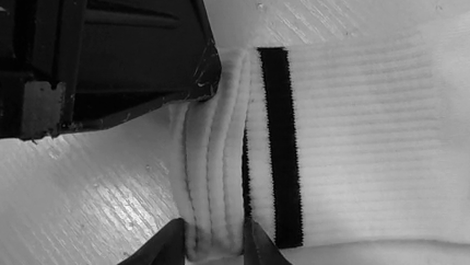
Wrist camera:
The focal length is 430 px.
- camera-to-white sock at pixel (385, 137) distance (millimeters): 153
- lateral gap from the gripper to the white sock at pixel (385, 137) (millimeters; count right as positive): 61
